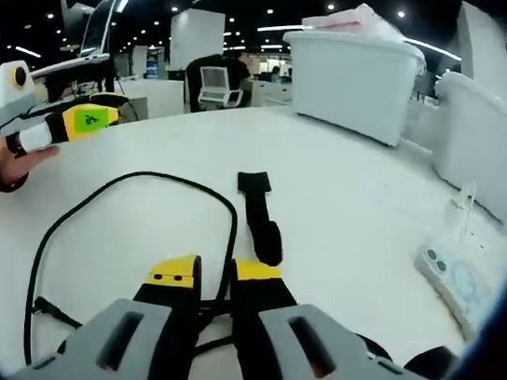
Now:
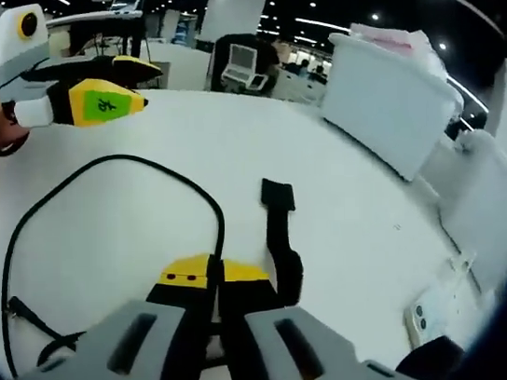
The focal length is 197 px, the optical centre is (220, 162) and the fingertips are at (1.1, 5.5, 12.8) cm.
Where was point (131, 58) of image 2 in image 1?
[106, 93]
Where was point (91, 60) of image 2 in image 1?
[71, 101]
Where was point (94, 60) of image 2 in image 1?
[73, 100]
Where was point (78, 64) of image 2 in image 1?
[63, 103]
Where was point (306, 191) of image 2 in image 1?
[284, 175]
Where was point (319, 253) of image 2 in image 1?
[307, 225]
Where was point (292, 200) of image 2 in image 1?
[267, 183]
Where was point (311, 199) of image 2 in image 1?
[291, 181]
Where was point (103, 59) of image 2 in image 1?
[82, 98]
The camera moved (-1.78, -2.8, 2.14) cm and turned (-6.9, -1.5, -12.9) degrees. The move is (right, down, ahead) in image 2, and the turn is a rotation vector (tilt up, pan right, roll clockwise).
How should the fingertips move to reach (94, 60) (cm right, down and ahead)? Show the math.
Match in image 1: (73, 100)
Lens distortion: too large to triangulate
Estimated depth ≈ 14.0 cm
Right of the camera ≈ -11.9 cm
Down from the camera ≈ -9.8 cm
From the fingertips = (right, down, depth) - fingertips = (-11.9, -9.8, 14.0) - (1.1, 5.5, 12.8) = (-13.0, -15.3, 1.2) cm
Would the fingertips close on that exact spot? no
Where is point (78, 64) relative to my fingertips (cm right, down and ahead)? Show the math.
Match in image 1: (63, 103)
Lens distortion: too large to triangulate
Estimated depth ≈ 13.3 cm
Right of the camera ≈ -13.4 cm
Down from the camera ≈ -9.3 cm
From the fingertips = (right, down, depth) - fingertips = (-13.4, -9.3, 13.3) - (1.1, 5.5, 12.8) = (-14.5, -14.8, 0.5) cm
Would the fingertips close on that exact spot? no
